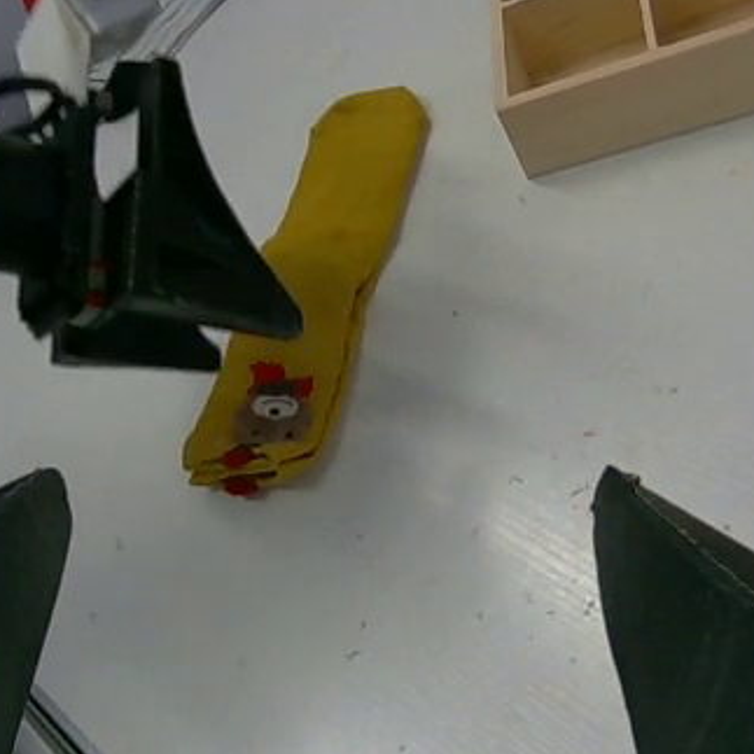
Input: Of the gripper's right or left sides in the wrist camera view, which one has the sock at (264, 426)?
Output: left
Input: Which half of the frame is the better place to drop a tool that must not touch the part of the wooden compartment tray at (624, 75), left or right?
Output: left
